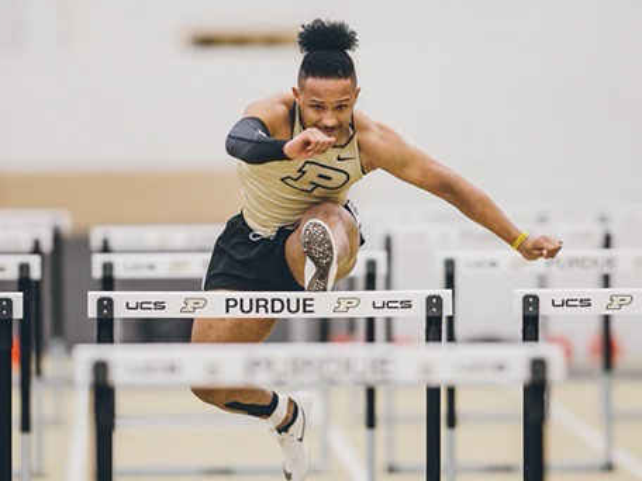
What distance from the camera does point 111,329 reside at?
31.2ft

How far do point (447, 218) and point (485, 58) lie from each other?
3666 millimetres

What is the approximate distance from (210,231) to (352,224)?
7162mm

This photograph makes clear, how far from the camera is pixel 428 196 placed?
87.8ft

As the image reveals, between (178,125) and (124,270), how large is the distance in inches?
504

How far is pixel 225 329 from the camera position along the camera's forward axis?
10.8 metres

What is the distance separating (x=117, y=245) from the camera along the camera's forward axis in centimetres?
1652

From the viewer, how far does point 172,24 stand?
27.2 meters

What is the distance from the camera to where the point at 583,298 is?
32.3 ft

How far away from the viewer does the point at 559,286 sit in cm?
2661

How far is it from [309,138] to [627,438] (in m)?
10.5

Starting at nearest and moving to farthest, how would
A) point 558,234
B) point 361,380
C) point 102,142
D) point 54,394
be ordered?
1. point 361,380
2. point 558,234
3. point 54,394
4. point 102,142

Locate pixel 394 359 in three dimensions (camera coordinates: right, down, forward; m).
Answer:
(0.21, 0.34, 7.86)

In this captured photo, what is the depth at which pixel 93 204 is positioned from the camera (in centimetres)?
2605

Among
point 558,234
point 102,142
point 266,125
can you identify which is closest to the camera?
point 266,125

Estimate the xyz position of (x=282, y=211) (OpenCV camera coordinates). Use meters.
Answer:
(-0.16, -0.12, 10.99)

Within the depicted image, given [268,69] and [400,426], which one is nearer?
[400,426]

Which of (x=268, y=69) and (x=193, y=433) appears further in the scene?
(x=268, y=69)

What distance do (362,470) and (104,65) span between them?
9.85m

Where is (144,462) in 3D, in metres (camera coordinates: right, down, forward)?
(-1.14, 1.44, 17.56)

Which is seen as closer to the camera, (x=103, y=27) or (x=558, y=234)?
(x=558, y=234)

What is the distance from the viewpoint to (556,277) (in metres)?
26.7

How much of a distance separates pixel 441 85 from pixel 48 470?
10.5m
